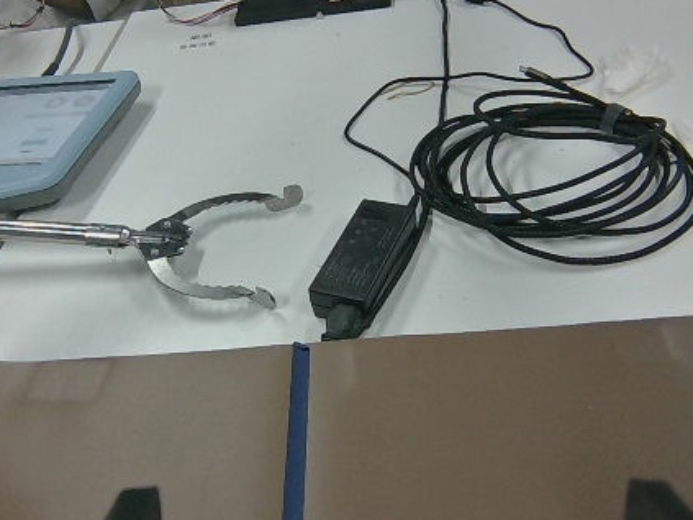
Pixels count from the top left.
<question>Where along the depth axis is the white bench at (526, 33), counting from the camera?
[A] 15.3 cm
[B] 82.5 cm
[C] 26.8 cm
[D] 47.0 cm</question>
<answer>B</answer>
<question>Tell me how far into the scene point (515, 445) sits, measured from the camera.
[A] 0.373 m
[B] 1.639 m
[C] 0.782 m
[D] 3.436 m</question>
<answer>A</answer>
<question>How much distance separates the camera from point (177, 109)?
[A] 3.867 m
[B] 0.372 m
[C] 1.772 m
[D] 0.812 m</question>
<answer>D</answer>
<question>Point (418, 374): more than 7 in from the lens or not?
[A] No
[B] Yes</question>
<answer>B</answer>
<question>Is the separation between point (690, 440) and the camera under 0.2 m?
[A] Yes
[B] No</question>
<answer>B</answer>
